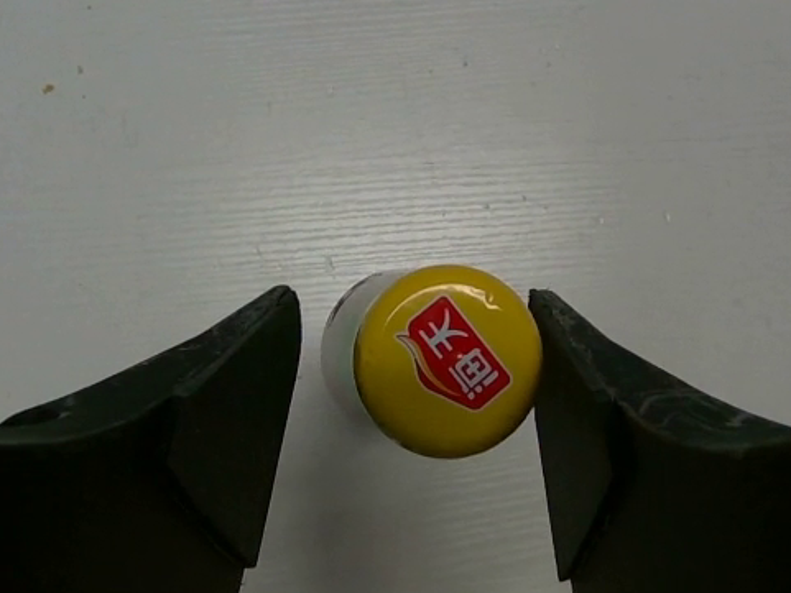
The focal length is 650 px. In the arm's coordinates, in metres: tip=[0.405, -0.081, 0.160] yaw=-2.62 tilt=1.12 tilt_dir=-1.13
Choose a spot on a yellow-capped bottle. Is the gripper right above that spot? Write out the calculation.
Yellow-capped bottle: pixel (448, 358)
Where the gripper would land: (411, 302)
Gap right in the image ≈ 0.002 m
Gap up in the image ≈ -0.015 m
Image right, in the arm's axes = (cos(yaw), sin(yaw)) = (cos(-2.62), sin(-2.62)) = (-0.867, -0.498)
Image up, in the arm's axes = (-sin(yaw), cos(yaw)) = (0.498, -0.867)
Move = gap right × image right + gap up × image up = 0.002 × (-0.867, -0.498) + (-0.015) × (0.498, -0.867) = (-0.009, 0.012) m
New position = tip + move = (0.405, -0.081) + (-0.009, 0.012) = (0.396, -0.069) m
Length of the move = √((-0.009)² + 0.012²) = 0.015 m
Lined up (within 0.02 m)? 0.015 < 0.02, so yes
